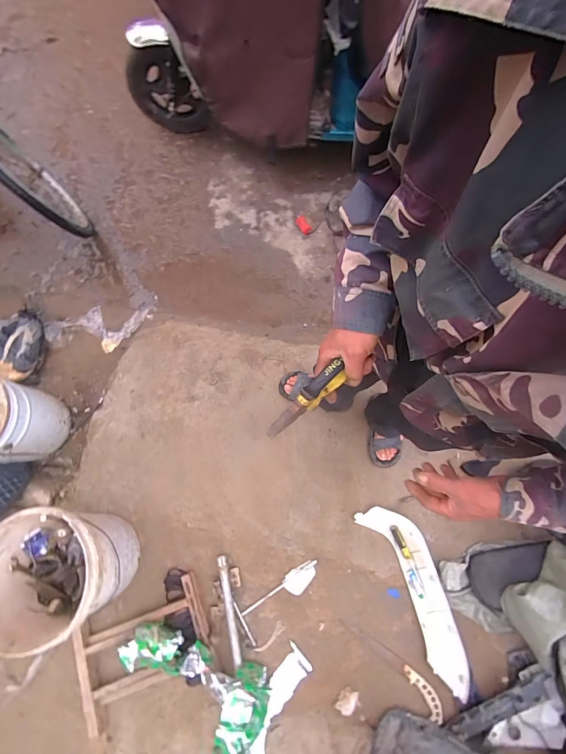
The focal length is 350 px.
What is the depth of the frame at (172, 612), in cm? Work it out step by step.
Opposite edges: (191, 571), (89, 738)
Actual size: about 58.0 cm
Size in pixels = sqrt((191 - 89)^2 + (738 - 571)^2) = 196 px
Distance from the camera = focal length * actual size / size in pixels = 350 * 58.0 / 196 = 103.6 cm
